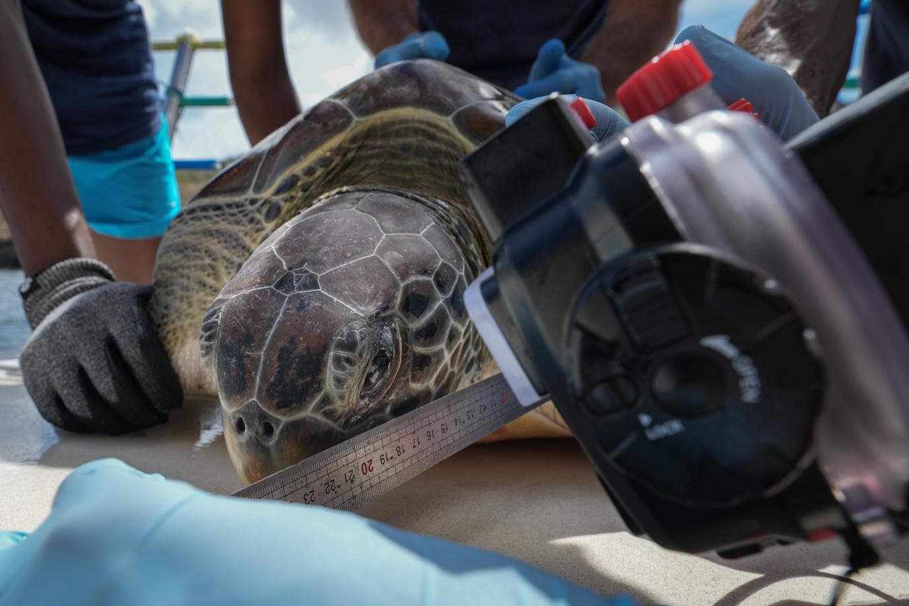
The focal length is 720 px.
Input: ok so the gray work glove @ 95,351 and the metal ruler, which one is further away from the camera in this shot
Output: gray work glove
Input: what depth is the spot at 611,407 at
Report lengths in inches.
Output: 6.3
Input: Please report the distance between the lens and the spot at 309,420. Report lengths in inches.
Output: 11.3
Input: Distance of the gray work glove @ 95,351 relative to the metal ruler @ 394,450, in inches?
Output: 9.1
Input: Hey, which is nearer the camera, the spot at 726,62 or the spot at 902,277?
Output: spot at 902,277
Input: Measure how far the spot at 309,420 and the spot at 611,407 are from each other. Report lengths in inches.
Output: 6.3
